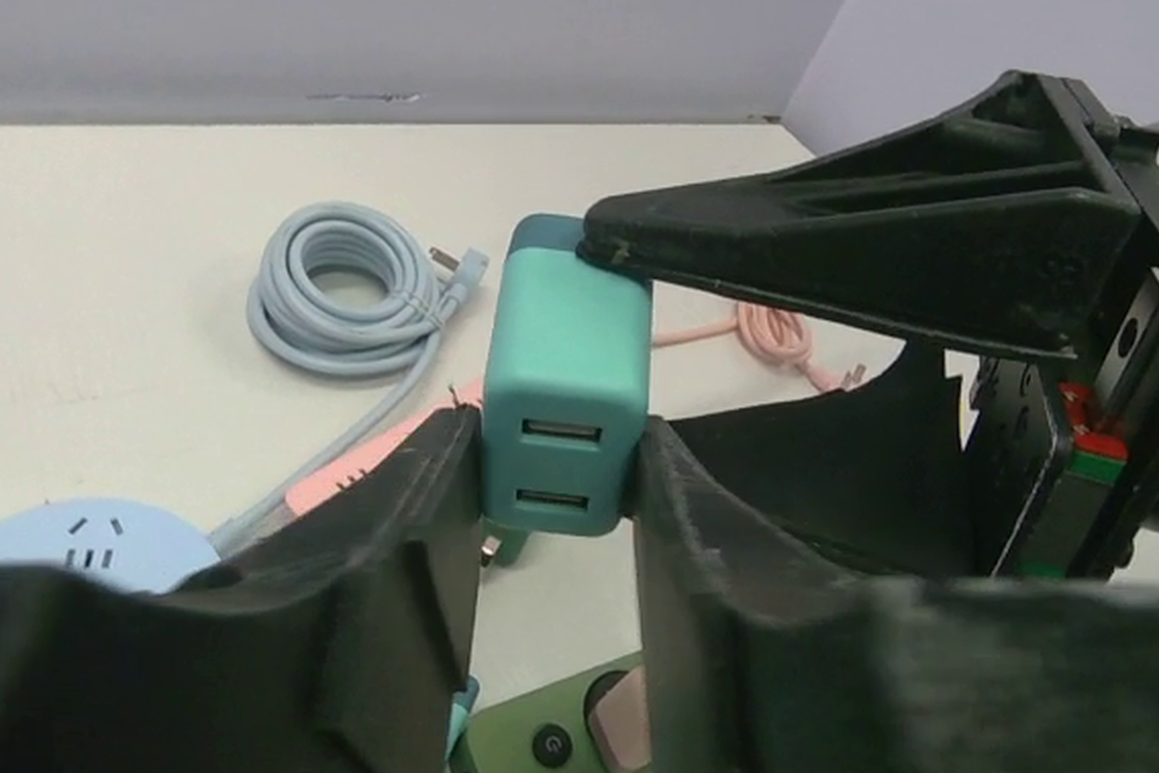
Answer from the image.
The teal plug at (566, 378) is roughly 2.5cm across.
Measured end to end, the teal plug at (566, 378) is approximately 5.5cm.
